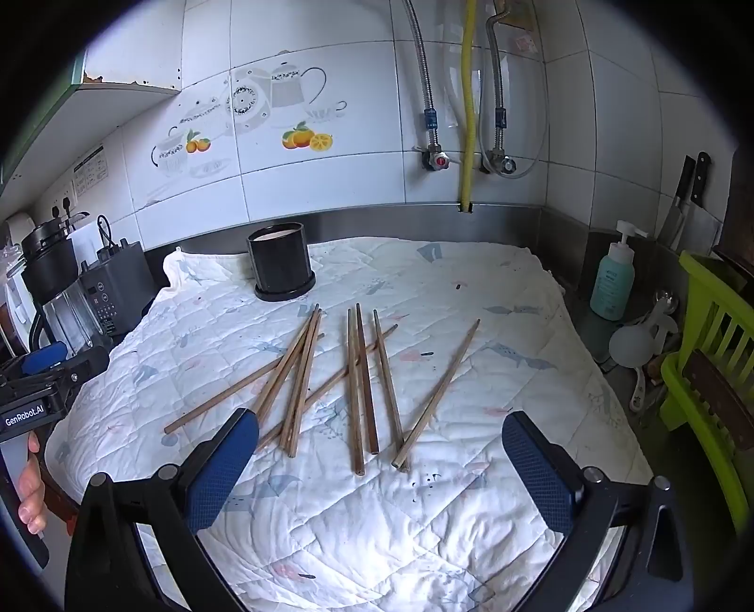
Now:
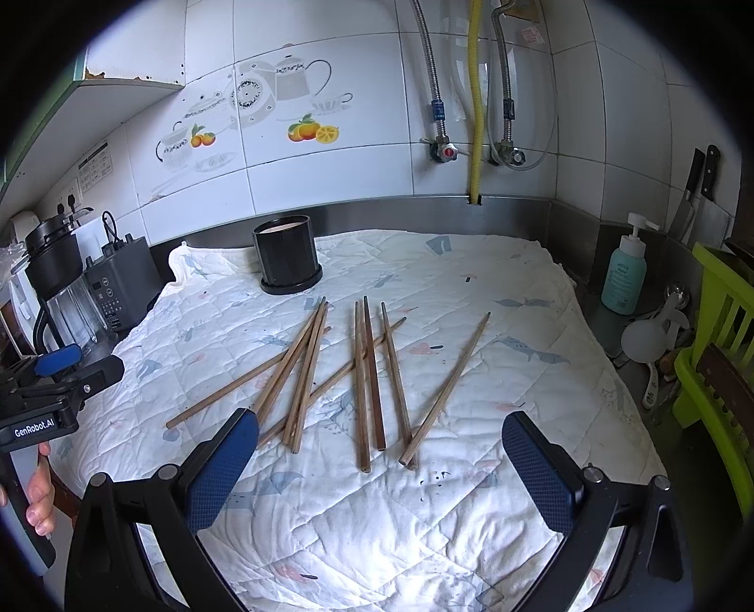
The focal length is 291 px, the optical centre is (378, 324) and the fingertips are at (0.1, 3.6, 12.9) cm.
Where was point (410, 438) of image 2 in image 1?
[402, 442]
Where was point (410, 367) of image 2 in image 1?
[401, 373]
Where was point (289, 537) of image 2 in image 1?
[287, 538]
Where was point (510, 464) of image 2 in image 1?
[502, 465]
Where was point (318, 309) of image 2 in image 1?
[311, 316]
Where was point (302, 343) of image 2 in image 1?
[296, 349]
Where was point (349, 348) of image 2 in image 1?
[343, 355]
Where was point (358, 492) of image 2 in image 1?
[353, 494]
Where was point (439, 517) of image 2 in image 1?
[431, 517]
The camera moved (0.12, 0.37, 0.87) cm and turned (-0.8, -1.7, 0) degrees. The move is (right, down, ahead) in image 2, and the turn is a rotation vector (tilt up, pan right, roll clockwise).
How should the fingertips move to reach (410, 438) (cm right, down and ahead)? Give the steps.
In image 1: (402, 442)
Lens distortion: small
Without the rotation = (402, 442) rotated by (0.8, 1.7, 0) degrees = (411, 438)
Disparity in x = 411 - 410 = 1 px, too small to triangulate
Depth by eye: about 20.3 cm
Right of the camera: about 2.4 cm
Down from the camera: about 8.5 cm
Offset = (right, down, depth) - fingertips = (2.4, 8.5, 20.3) - (0.1, 3.6, 12.9) = (2.3, 4.9, 7.4) cm
Is that point where the fingertips would close? no
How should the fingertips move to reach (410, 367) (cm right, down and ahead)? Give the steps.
In image 1: (401, 373)
Lens distortion: small
Without the rotation = (401, 373) rotated by (0.8, 1.7, 0) degrees = (410, 369)
Disparity in y = 369 - 367 = 2 px, too small to triangulate
Depth by eye: about 26.9 cm
Right of the camera = (x - centre x) * depth / focal length = (410 - 378) * 26.9 / 291 = 3.0 cm
Down from the camera = (y - centre y) * depth / focal length = (367 - 324) * 26.9 / 291 = 4.0 cm
Offset = (right, down, depth) - fingertips = (3.0, 4.0, 26.9) - (0.1, 3.6, 12.9) = (2.9, 0.4, 14.0) cm
Is that point where the fingertips would close? no
